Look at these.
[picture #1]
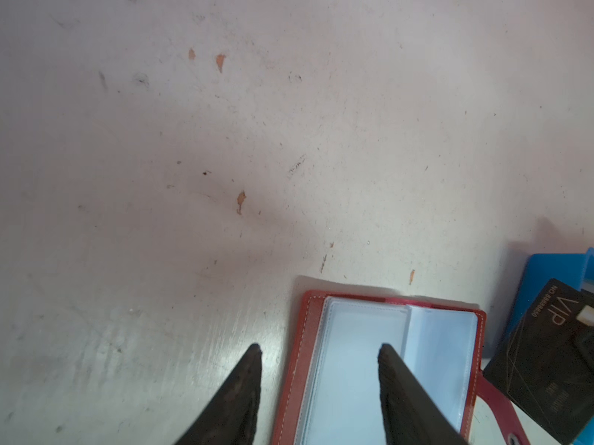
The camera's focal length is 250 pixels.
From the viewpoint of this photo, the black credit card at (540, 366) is 156 mm away.
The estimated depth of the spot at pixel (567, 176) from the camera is 227 mm.
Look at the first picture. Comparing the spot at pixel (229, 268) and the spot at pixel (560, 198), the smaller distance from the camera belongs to the spot at pixel (229, 268).
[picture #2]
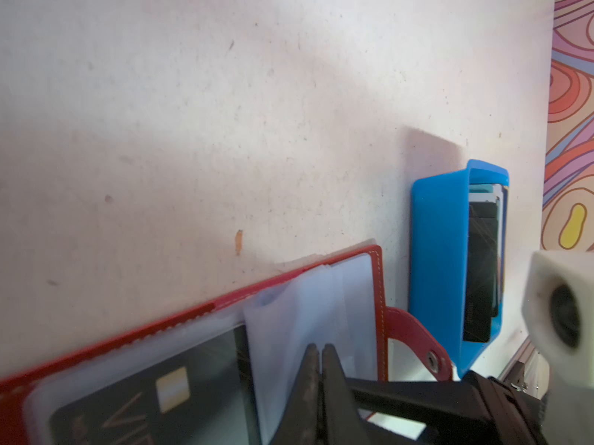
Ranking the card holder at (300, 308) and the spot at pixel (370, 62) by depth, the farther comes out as the spot at pixel (370, 62).
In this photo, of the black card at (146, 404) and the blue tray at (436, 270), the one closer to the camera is the black card.
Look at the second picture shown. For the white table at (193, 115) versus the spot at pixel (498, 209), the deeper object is the spot at pixel (498, 209).
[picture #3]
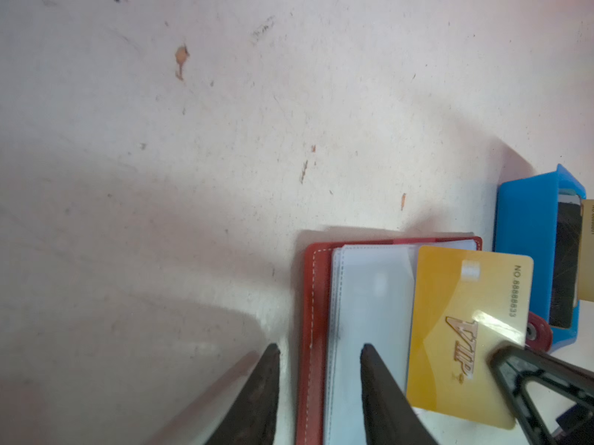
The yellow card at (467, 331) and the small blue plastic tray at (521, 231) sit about 116 mm from each other.
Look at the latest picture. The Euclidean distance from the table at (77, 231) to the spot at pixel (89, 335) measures 29 mm.
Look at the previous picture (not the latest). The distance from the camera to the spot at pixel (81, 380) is 77 mm.
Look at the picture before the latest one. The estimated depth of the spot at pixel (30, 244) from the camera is 73 mm.
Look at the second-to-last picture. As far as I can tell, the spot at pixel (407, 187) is 175 mm from the camera.
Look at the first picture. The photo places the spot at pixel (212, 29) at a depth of 122 mm.
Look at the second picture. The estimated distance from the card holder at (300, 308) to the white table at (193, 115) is 86 mm.
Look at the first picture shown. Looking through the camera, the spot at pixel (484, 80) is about 183 mm away.
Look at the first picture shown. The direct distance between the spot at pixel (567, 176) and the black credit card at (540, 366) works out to 188 mm.
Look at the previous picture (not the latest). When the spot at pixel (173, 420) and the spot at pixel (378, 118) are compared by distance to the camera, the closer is the spot at pixel (173, 420).
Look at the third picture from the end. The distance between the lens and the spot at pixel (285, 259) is 137 mm.
